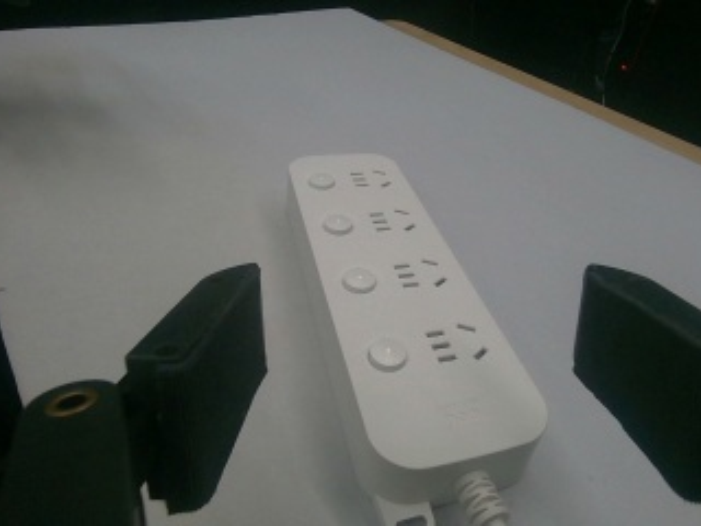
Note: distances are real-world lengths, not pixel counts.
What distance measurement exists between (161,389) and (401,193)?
21.8cm

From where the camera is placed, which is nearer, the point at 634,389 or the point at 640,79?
the point at 634,389

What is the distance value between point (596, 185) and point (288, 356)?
29.1 cm

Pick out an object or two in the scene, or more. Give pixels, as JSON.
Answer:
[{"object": "white cable", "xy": [478, 498]}]

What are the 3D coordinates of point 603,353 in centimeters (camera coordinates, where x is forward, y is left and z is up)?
(8.9, -4.9, -1.7)

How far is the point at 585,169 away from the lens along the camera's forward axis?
1.273ft

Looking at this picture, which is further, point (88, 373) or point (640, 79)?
point (640, 79)

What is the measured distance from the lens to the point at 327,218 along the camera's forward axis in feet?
0.796

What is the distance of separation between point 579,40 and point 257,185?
6.317ft

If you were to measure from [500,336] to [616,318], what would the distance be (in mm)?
109

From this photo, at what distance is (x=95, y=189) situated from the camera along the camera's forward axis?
30.2 cm

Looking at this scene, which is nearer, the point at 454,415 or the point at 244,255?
the point at 454,415

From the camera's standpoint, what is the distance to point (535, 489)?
17.7 cm

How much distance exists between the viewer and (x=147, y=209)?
291 millimetres

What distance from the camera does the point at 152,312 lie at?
229 mm

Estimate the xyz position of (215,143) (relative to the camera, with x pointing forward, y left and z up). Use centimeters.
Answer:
(36.2, 10.1, 9.0)

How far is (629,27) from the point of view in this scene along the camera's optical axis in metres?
1.742

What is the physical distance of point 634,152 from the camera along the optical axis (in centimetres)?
42.7
